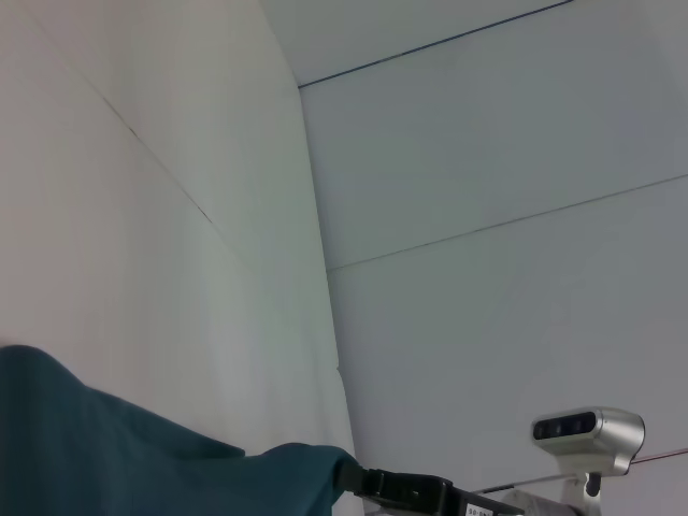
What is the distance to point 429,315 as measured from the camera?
0.997 metres

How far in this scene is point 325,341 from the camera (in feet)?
3.032

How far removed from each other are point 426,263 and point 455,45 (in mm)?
430

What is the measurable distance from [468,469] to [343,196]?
48.9 cm

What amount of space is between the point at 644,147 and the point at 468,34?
0.375m

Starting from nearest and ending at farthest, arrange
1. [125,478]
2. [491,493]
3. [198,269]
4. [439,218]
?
1. [125,478]
2. [198,269]
3. [491,493]
4. [439,218]

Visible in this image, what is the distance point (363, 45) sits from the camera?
46.74 inches

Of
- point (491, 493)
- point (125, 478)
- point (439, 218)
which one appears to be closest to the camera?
point (125, 478)

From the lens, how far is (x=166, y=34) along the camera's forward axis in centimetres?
60.0

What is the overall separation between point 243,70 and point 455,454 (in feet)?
1.938

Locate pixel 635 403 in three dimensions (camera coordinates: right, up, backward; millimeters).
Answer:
(394, -187, -873)

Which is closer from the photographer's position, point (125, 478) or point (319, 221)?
point (125, 478)

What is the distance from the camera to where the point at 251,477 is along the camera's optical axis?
16.56 inches

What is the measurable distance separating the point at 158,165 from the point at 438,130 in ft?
2.334

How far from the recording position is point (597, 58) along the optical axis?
1.101 metres

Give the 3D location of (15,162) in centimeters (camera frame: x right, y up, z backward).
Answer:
(-16.0, 5.0, -33.0)

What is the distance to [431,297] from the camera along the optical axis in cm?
100.8

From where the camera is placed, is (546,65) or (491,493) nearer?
(491,493)

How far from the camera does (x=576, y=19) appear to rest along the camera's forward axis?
3.746 feet

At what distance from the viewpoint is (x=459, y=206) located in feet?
3.472

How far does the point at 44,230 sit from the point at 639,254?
2.776 ft

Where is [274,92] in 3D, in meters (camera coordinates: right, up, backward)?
(-0.097, 0.263, -1.020)

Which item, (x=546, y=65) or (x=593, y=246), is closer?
(x=593, y=246)
